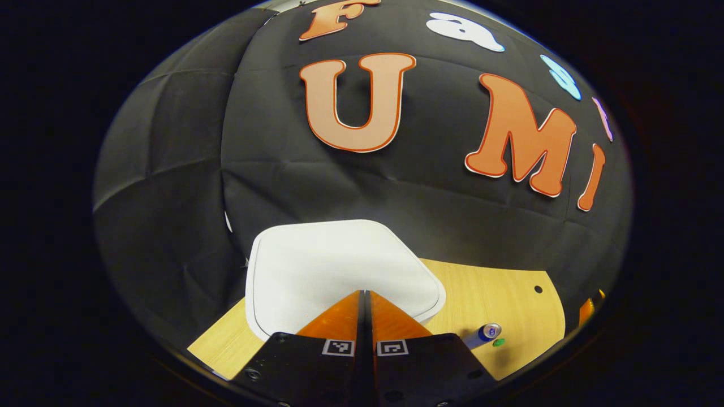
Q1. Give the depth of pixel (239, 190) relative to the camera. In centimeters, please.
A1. 57.9

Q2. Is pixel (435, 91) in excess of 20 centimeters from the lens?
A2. yes

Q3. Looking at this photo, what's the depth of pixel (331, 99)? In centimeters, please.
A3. 40.1

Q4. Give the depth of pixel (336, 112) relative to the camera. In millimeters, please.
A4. 419

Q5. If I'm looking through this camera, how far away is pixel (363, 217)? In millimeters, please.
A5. 577

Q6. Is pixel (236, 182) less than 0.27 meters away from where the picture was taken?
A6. no

